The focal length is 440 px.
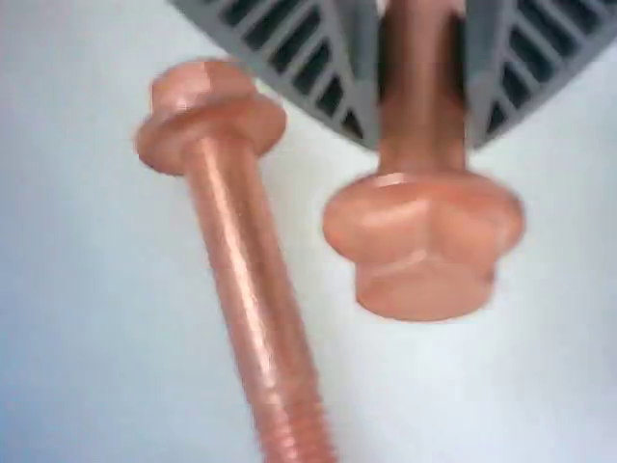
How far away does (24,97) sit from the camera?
12.7cm

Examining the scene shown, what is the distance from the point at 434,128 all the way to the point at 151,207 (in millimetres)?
100

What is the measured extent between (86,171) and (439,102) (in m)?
0.11

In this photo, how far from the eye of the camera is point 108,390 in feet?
0.59

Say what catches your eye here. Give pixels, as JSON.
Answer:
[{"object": "loose bolt", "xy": [230, 259]}, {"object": "gripped bolt", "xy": [422, 245]}]

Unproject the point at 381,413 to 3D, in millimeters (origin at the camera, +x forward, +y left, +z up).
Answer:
(184, -35, -78)

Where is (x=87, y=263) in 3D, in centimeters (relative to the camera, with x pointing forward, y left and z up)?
(14.9, 7.2, -1.3)

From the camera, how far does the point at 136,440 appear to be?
7.61 inches

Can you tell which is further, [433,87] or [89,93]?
[89,93]

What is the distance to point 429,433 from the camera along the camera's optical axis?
18.9cm

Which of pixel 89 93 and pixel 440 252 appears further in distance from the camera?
pixel 89 93

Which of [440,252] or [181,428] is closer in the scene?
[440,252]

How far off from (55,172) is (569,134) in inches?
6.01

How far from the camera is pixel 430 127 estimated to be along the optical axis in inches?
2.64

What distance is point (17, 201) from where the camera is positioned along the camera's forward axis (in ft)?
0.46

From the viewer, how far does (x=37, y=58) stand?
0.12 metres

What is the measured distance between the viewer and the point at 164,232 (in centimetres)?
14.4

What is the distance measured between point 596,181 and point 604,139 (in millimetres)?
13
